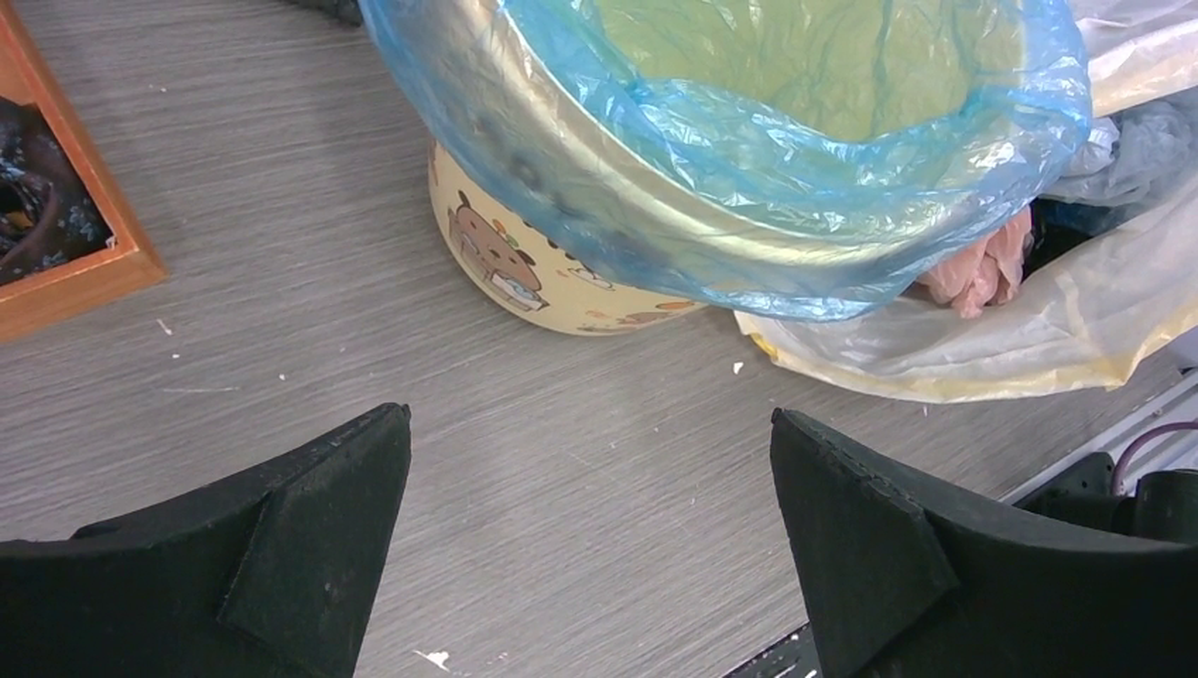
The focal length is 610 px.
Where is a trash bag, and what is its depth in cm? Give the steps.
Position in the image: (759, 151)
Endpoints: (457, 160), (1068, 160)
Size in pixels = 1068 - 457 = 611 px
True size ~ 22.3 cm
Distance from the camera = focal length * true size / size in pixels = 610 * 22.3 / 611 = 22.3 cm
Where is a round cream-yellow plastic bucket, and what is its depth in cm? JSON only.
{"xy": [530, 276], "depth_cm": 31.9}
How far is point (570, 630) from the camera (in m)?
0.385
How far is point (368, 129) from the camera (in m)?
0.398
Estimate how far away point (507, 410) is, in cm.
39.7
